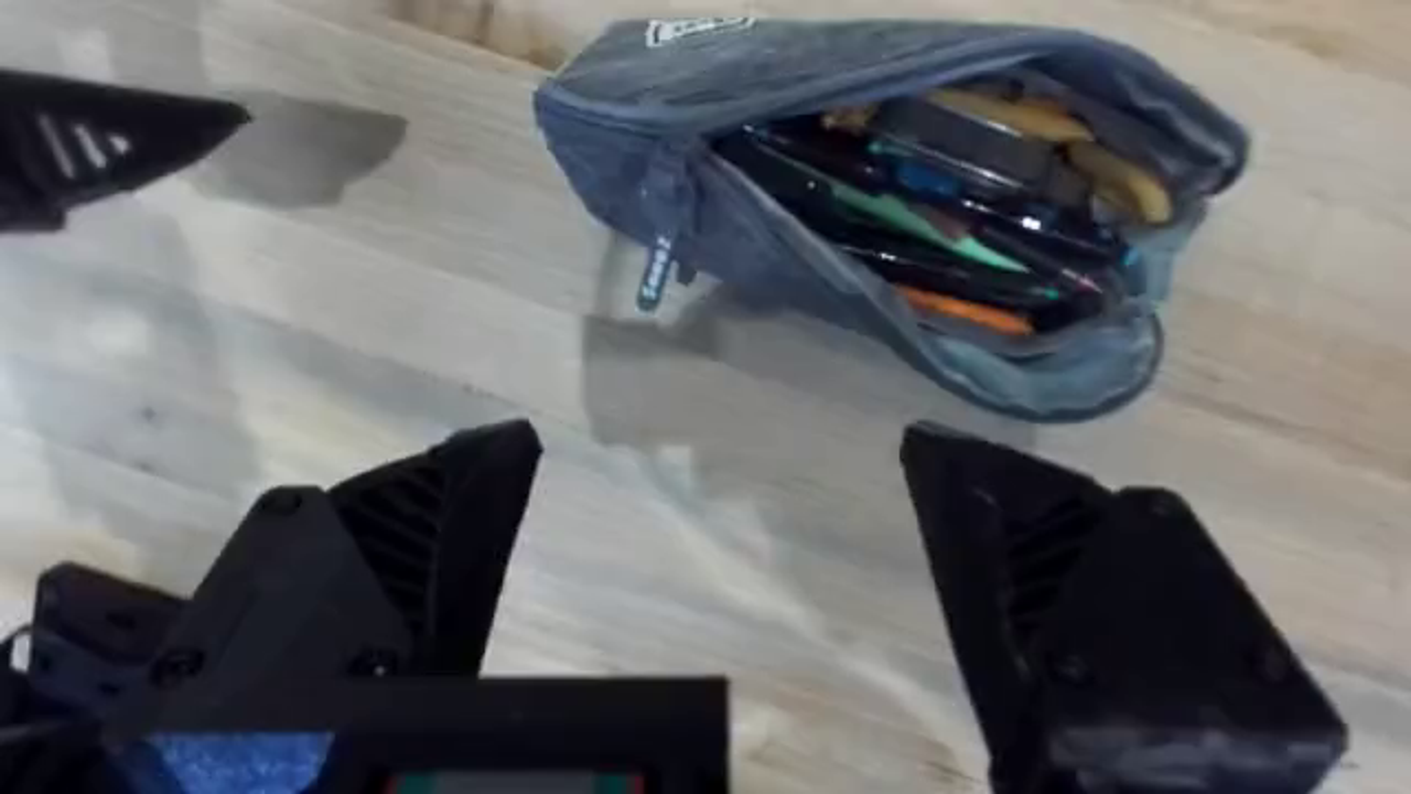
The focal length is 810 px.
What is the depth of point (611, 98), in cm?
25.1
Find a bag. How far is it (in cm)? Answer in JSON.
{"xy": [669, 84], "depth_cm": 25.0}
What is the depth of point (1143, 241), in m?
0.286
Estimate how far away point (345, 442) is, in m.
0.369
